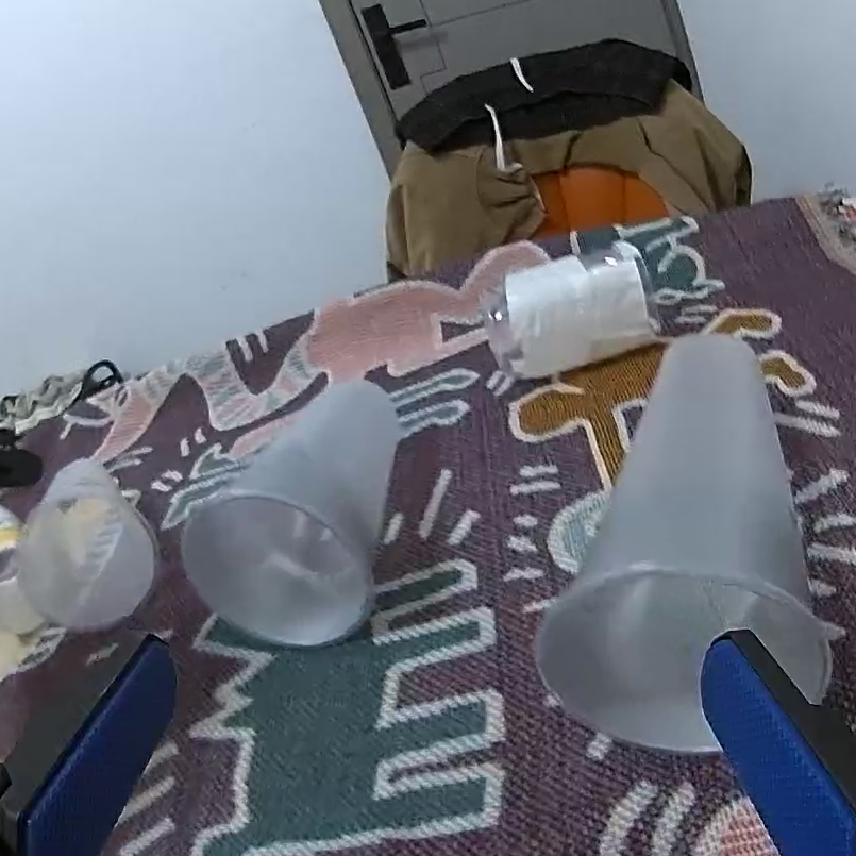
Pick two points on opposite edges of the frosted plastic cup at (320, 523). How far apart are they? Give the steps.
Real span ≈ 7.6 cm
Edge pixels: (256, 455), (374, 582)
Span in the image = √((374 - 256)² + (582 - 455)²) = 173 px
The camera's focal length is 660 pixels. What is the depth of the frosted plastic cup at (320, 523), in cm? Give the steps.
Distance from the camera = focal length × real span / span in the image = 660 × 7.6 / 173 = 29.0 cm
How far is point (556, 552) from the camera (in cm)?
29.1
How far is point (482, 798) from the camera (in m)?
0.205
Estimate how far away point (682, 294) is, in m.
0.447
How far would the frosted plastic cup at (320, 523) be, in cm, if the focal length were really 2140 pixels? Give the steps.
Distance from the camera = focal length × real span / span in the image = 2140 × 7.6 / 173 = 94.0 cm
